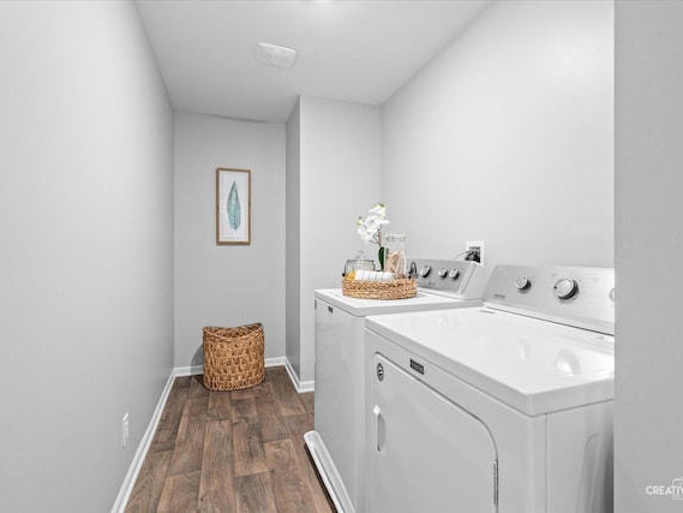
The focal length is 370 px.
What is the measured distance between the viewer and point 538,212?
5.21ft

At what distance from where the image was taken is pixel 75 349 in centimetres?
116

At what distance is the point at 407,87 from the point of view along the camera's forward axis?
2.71 metres

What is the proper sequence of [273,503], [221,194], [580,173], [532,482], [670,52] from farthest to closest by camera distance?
[221,194] → [273,503] → [580,173] → [532,482] → [670,52]

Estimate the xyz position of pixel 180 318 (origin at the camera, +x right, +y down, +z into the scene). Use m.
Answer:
(-1.41, 0.55, 3.35)

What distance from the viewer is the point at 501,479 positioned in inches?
26.5

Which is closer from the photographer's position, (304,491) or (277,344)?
(304,491)

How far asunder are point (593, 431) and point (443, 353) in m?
0.30

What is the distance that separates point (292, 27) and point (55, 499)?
2.25 meters

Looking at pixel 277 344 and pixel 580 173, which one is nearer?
pixel 580 173

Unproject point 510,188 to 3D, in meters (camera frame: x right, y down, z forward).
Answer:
(0.80, -0.32, 1.73)

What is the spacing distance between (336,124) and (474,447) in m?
2.73

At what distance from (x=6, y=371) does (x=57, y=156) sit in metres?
0.57

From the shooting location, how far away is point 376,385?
1.22 meters

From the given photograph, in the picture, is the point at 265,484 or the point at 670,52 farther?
the point at 265,484

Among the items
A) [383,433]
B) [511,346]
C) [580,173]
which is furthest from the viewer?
[580,173]

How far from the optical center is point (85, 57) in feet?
4.11

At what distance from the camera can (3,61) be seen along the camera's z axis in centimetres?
80

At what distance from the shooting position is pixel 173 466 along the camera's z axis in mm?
1926

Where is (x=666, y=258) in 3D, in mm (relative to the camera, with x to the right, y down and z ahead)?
(434, 3, 486)

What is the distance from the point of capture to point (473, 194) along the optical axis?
6.52 ft

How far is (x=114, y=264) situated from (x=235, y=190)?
2013 millimetres

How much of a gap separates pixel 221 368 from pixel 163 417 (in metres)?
0.54
